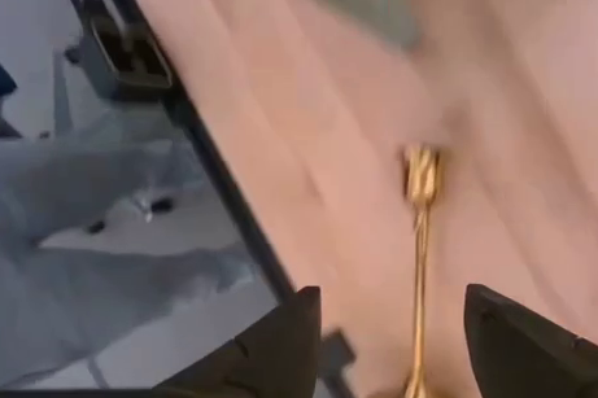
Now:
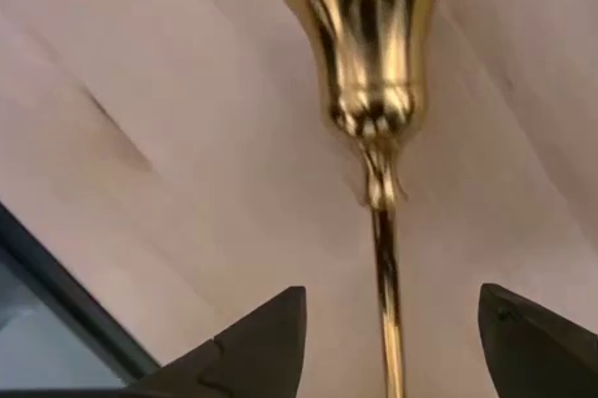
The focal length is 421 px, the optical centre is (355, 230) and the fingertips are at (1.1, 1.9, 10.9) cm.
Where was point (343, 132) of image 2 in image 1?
[407, 202]
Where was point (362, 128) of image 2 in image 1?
[416, 201]
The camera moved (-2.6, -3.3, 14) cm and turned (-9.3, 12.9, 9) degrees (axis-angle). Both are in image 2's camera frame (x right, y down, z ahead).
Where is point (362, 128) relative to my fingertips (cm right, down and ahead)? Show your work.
Same point in image 1: (416, 201)
Lens distortion: small
Without the rotation = (416, 201) rotated by (9.3, -12.9, -9) degrees = (310, 129)
Parallax in x = 310 − 362 = -52 px
Pixels from centre = 310 − 355 = -45 px
Depth = (focal length × move right − pixels from centre × move ahead) ÷ parallax = (421 × (-2.6) − (-45) × 14) ÷ (-52) = (-1094.6 − (-630)) ÷ (-52) = -464.6 ÷ (-52) = 8.9 cm
Right of the camera = (x − centre x) × depth ÷ focal length = (362 − 355) × 8.9 ÷ 421 = 0.1 cm
Down from the camera = (y − centre y) × depth ÷ focal length = (128 − 230) × 8.9 ÷ 421 = -2.2 cm
Offset = (right, down, depth) − fingertips = (0.1, -2.2, 8.9) − (1.1, 1.9, 10.9) = (-1.0, -4.1, -2.0) cm
Between the fingers? no
